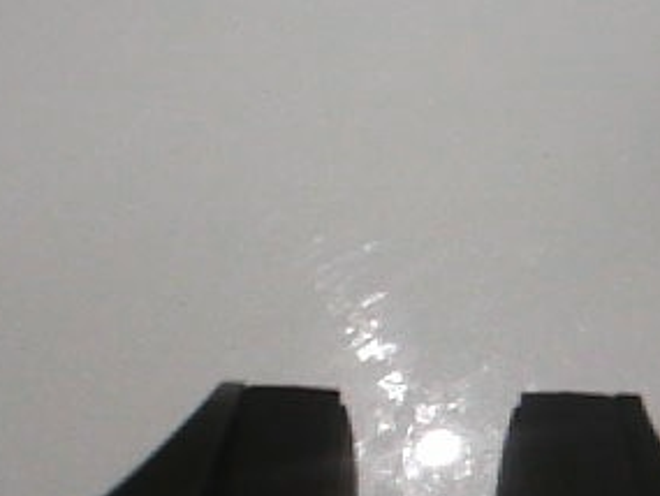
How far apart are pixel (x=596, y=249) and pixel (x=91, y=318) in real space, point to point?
0.212 meters.
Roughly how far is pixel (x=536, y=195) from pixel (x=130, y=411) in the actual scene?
0.186 meters.
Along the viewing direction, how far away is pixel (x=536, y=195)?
0.474 meters.
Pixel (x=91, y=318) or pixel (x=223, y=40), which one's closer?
Pixel (x=91, y=318).
